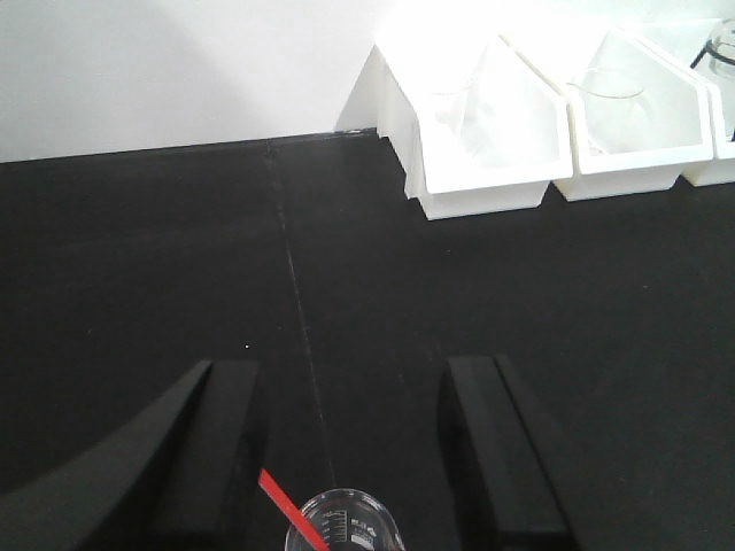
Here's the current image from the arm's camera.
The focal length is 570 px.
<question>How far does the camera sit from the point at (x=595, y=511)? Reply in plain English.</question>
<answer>The point at (x=595, y=511) has a depth from the camera of 7.1 centimeters.</answer>
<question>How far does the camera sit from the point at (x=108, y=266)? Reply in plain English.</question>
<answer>The point at (x=108, y=266) has a depth from the camera of 54.8 centimeters.</answer>
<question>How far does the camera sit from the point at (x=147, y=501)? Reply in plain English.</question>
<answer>The point at (x=147, y=501) has a depth from the camera of 7.4 centimeters.</answer>
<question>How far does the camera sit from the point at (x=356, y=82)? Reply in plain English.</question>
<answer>The point at (x=356, y=82) has a depth from the camera of 71.1 centimeters.</answer>
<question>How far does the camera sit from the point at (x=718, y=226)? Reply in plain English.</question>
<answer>The point at (x=718, y=226) has a depth from the camera of 60.7 centimeters.</answer>
